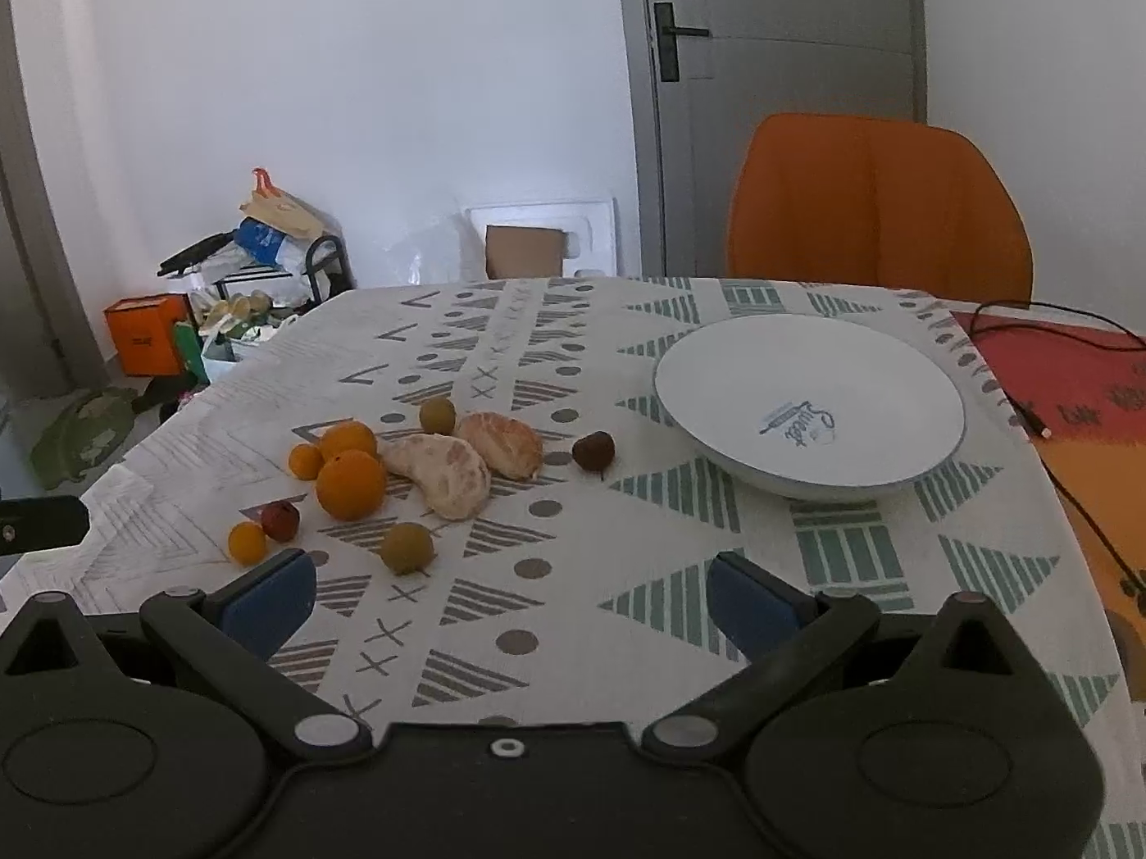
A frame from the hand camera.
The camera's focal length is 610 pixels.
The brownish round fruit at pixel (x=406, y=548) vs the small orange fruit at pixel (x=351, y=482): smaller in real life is the brownish round fruit.
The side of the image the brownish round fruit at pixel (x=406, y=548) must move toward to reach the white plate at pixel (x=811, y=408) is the right.
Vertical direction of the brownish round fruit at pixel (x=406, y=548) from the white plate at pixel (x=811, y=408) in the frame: down
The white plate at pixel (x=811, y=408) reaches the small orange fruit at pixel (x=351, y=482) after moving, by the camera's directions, 0.296 m to the left, 0.043 m down and 0.035 m back.
